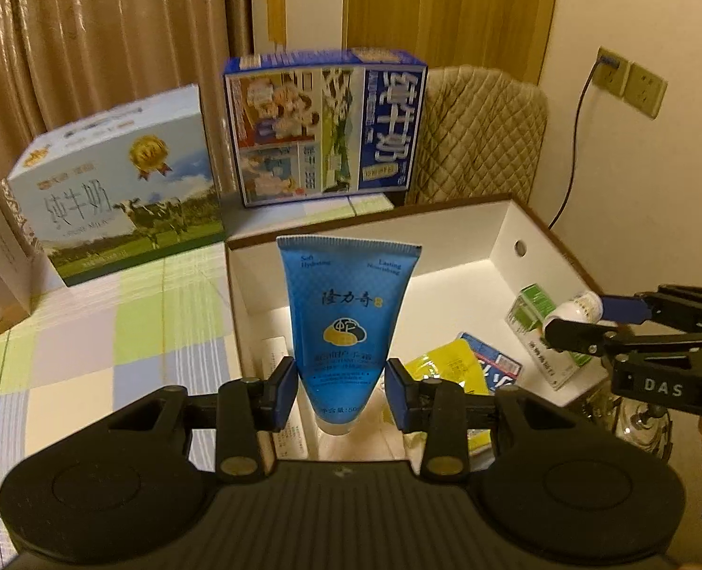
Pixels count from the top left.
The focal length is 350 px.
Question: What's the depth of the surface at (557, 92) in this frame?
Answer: Approximately 62.5 centimetres.

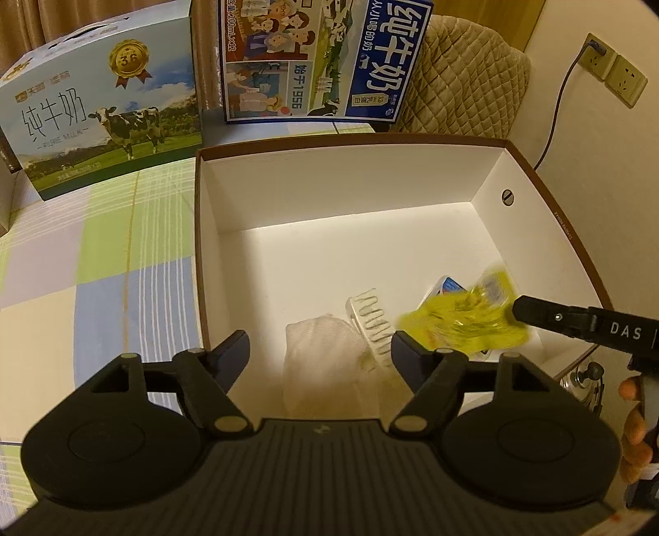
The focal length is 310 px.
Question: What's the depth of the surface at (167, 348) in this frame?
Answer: Approximately 25.1 centimetres.

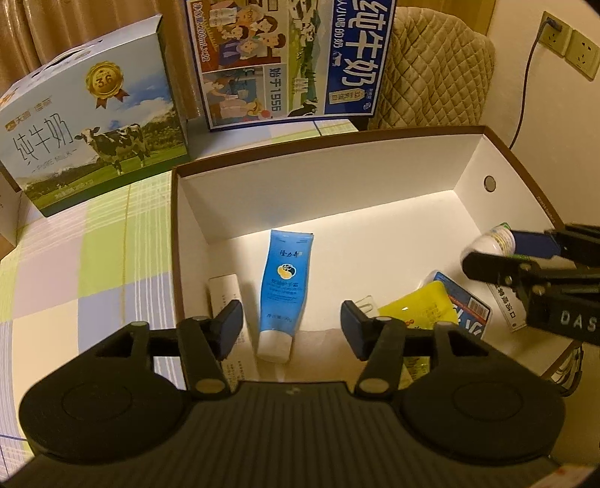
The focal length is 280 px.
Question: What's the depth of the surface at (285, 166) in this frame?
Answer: Approximately 23.5 centimetres.

